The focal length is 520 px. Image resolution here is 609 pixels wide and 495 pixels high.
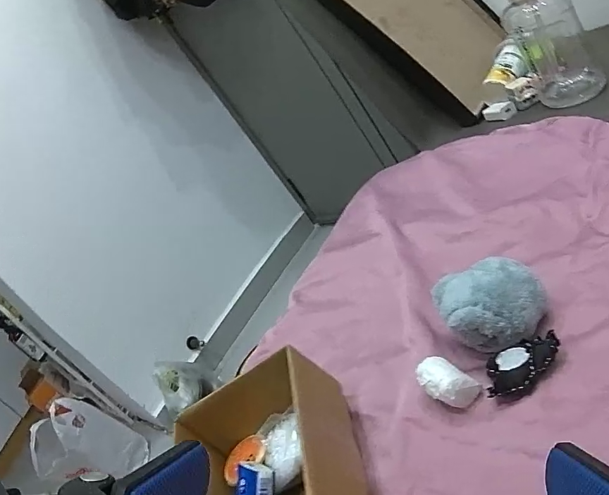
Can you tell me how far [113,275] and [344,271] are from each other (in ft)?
3.219

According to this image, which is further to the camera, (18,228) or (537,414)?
(18,228)

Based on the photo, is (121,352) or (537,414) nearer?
(537,414)

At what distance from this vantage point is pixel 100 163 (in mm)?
1428

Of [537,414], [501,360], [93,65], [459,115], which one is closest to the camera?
[537,414]

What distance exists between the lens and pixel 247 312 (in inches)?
66.79

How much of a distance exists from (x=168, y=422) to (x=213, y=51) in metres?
1.132

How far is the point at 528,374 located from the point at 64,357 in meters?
1.541

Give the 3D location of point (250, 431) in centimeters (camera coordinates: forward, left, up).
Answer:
(49.2, 5.6, -17.7)

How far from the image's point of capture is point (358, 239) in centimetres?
68.5

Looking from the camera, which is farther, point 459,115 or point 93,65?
point 93,65

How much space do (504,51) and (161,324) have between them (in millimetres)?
1170

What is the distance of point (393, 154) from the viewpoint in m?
1.488

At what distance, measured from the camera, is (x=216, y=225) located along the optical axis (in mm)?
1675

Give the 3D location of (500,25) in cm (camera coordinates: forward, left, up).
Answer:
(100.3, -39.7, 48.7)

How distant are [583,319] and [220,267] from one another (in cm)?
138.2

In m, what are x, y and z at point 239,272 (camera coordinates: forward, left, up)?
(1.716, 0.213, -0.079)

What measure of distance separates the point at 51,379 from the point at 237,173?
1051 millimetres

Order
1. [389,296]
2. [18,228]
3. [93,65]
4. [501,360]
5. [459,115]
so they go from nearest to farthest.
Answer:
1. [501,360]
2. [389,296]
3. [459,115]
4. [18,228]
5. [93,65]

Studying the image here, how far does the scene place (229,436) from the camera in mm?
498

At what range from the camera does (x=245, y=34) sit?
144.6 cm

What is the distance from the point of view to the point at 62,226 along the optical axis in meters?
1.345

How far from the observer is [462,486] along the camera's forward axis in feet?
1.112
